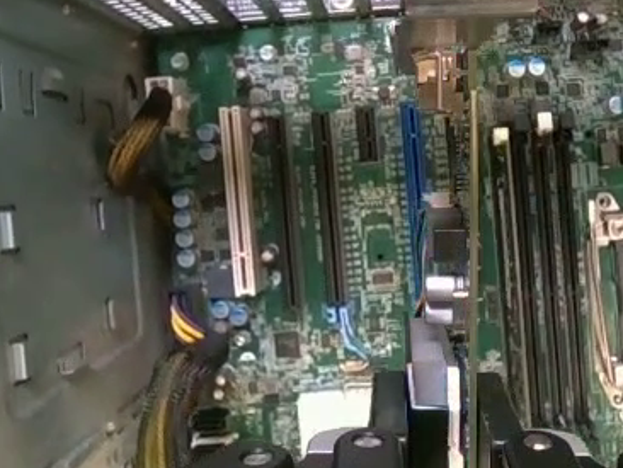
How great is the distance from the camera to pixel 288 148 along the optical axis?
31.1 centimetres

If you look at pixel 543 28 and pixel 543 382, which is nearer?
pixel 543 28

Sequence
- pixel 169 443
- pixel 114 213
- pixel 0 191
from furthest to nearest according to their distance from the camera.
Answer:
pixel 114 213
pixel 169 443
pixel 0 191

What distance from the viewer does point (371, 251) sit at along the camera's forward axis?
31.5cm

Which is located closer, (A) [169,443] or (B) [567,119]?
(A) [169,443]

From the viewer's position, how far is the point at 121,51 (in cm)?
29.6

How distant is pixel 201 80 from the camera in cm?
31.8

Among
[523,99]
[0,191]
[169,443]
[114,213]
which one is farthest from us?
[523,99]

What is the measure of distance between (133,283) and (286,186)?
79 mm

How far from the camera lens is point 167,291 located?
325mm

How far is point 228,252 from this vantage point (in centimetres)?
32.1

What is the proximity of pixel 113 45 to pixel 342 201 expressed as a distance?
0.396 feet

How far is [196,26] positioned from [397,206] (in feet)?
0.405

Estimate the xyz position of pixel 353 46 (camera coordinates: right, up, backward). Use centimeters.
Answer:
(2.0, 8.7, -30.7)

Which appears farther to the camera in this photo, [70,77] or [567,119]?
[567,119]

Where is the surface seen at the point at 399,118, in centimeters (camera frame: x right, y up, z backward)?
(4.1, 5.4, -30.7)

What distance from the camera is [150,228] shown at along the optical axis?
1.024 feet

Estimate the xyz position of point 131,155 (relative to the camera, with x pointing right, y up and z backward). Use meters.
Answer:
(-0.066, 0.029, -0.255)

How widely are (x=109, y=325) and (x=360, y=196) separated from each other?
0.121 m

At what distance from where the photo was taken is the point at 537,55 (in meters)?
0.299

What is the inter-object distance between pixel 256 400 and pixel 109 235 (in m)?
0.108

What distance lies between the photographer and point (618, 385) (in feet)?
0.993

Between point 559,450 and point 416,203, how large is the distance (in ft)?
0.672
